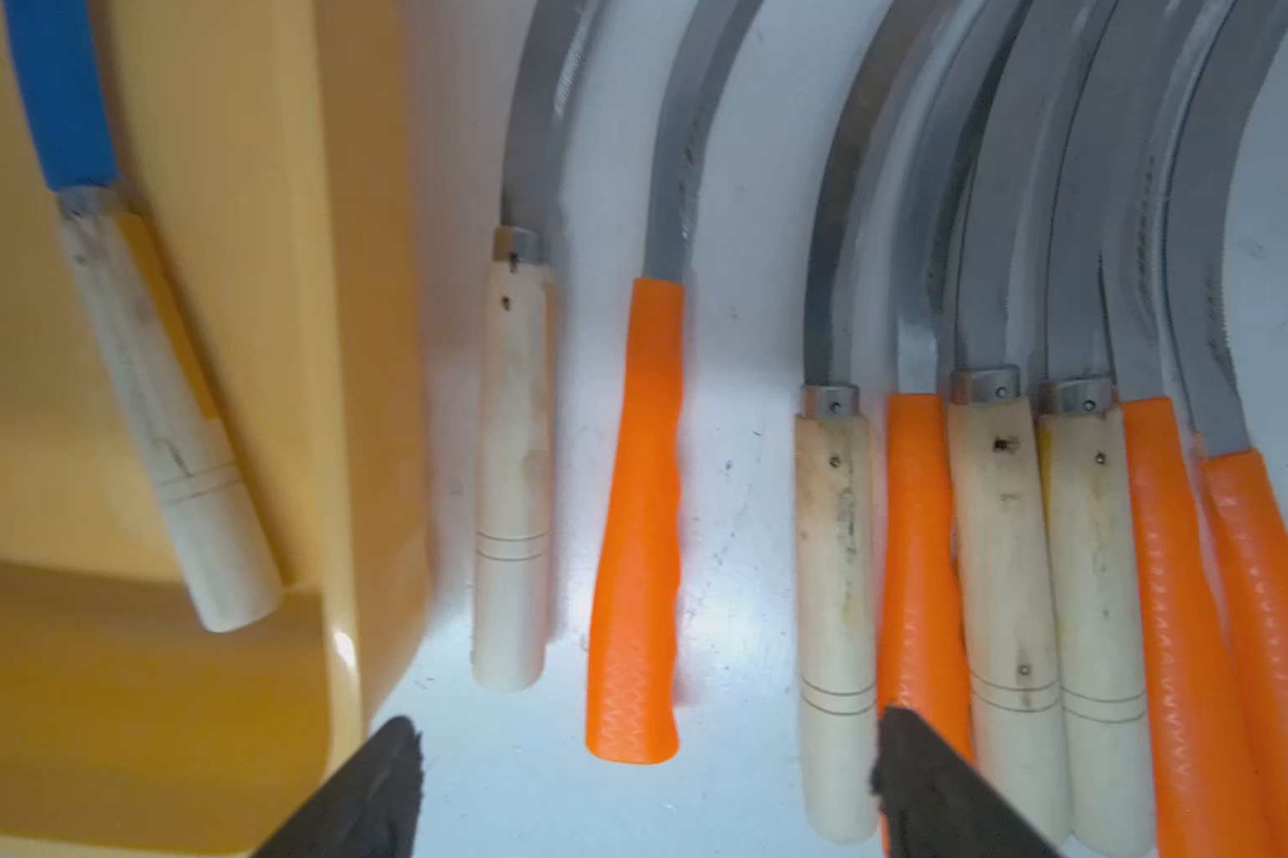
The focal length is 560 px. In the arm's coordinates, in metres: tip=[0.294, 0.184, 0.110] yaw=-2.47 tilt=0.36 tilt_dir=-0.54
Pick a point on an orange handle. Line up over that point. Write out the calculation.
Orange handle: at (642, 510)
Going straight down, the gripper lands at: (638, 557)
Gap right in the image ~ 0.001 m
Gap up in the image ~ 0.014 m
Image right, in the arm's axes = (cos(yaw), sin(yaw)) = (cos(-2.47), sin(-2.47)) = (-0.783, -0.622)
Image up, in the arm's axes = (-sin(yaw), cos(yaw)) = (0.622, -0.783)
Move = gap right * image right + gap up * image up = 0.001 * (-0.783, -0.622) + 0.014 * (0.622, -0.783) = (0.008, -0.012) m
New position = tip + move = (0.294, 0.184) + (0.008, -0.012) = (0.302, 0.172) m
Length of the move = sqrt(0.008**2 + (-0.012)**2) = 0.014 m
Already lined up (within 0.02 m)? 0.014 < 0.02, so yes
